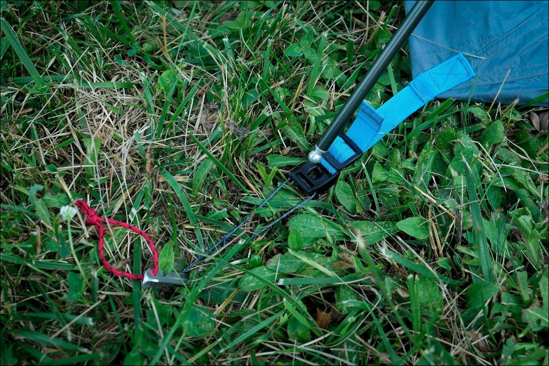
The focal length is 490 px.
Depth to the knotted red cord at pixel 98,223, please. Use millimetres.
347 mm
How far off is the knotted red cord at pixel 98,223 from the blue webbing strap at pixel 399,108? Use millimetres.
254 mm
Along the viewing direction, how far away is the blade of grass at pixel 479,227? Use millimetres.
355 mm
